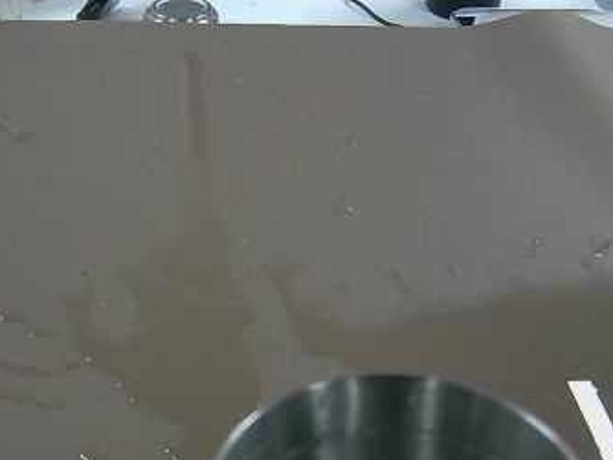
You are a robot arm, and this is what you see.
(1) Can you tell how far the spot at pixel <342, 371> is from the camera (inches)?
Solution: about 11.2 in
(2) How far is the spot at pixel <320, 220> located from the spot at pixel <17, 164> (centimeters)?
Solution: about 13.7 cm
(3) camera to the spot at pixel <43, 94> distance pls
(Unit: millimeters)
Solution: about 431 mm
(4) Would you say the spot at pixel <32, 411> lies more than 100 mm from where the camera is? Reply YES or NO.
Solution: YES
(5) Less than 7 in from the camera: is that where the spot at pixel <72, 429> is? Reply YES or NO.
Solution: NO
